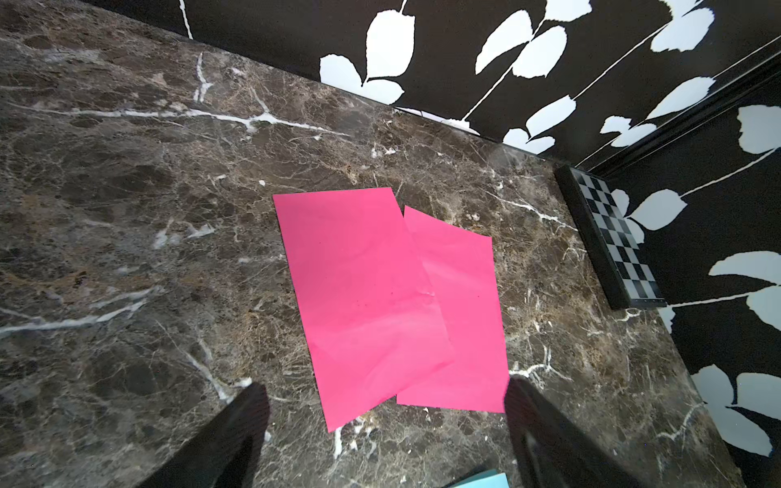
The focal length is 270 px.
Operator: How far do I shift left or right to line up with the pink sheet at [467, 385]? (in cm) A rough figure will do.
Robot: I'd say 9 centimeters to the right.
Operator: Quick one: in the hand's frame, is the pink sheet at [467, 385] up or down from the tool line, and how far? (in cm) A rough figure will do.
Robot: It's 18 centimeters down in the gripper's frame.
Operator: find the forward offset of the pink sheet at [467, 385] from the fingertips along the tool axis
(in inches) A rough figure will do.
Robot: The pink sheet at [467, 385]: 5 inches.
